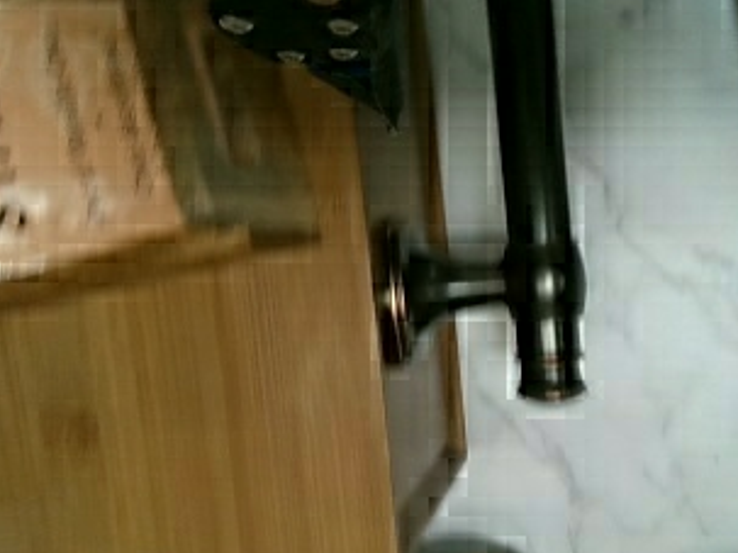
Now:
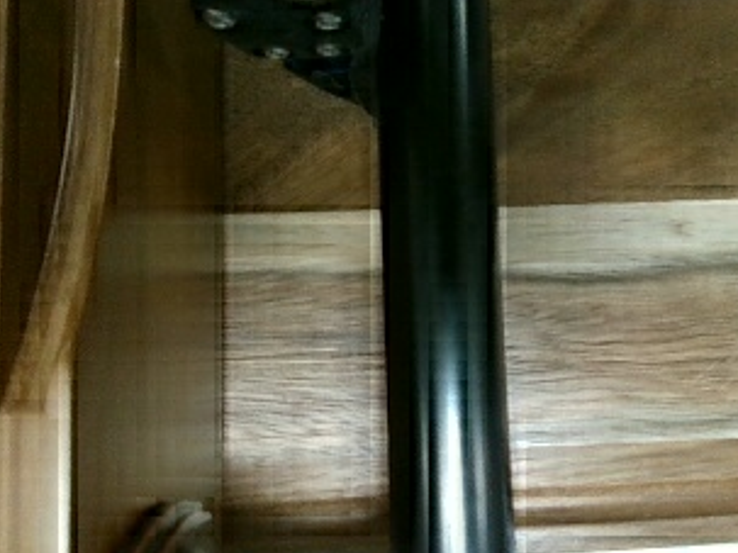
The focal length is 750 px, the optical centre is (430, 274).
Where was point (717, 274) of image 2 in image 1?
out of view
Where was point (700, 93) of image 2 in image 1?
out of view
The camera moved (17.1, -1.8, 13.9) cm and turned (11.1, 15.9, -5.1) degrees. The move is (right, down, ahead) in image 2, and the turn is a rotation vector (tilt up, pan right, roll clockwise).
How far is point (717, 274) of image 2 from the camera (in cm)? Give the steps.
Same point in image 1: out of view, so can't triangulate
Estimated depth: about 20.1 cm
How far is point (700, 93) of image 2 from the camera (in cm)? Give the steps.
Same point in image 1: out of view, so can't triangulate
Estimated depth: about 20.6 cm
